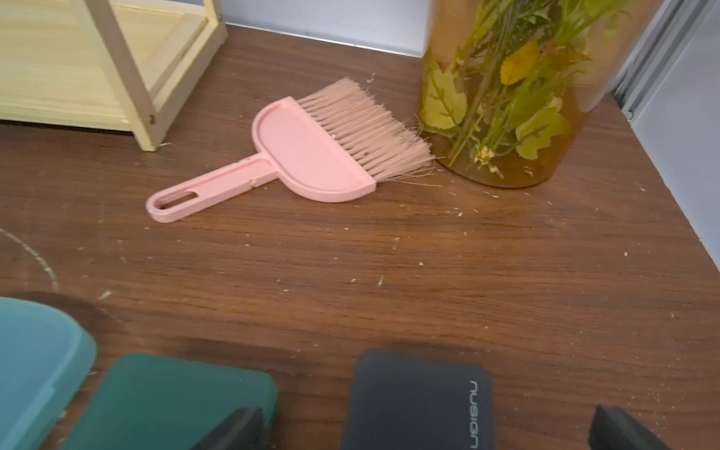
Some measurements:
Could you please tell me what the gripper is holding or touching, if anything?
The gripper does not appear to be holding anything.
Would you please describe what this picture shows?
A wooden-look surface scattered with small bits of debris holds a pink brush, a container of leafy stems, part of a light wooden frame, and blue, green and black objects along the near edge.
I want to know how far the black case at (417,446) is from the camera. Use cm. No need to be exact. Just the number.
16
what is distance of the spot at pixel (675,243) to the camera
Use cm. No need to be exact. Just the number.
28
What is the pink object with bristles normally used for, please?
Sweeping up dust and crumbs
